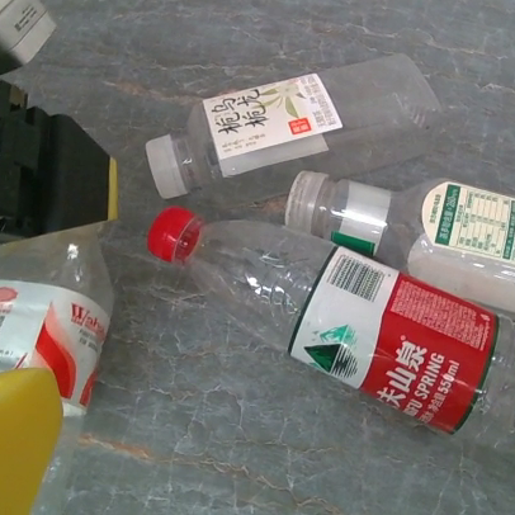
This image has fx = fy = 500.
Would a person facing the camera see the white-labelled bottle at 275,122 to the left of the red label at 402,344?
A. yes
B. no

B

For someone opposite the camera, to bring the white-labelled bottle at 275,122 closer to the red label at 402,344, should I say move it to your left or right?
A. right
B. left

B

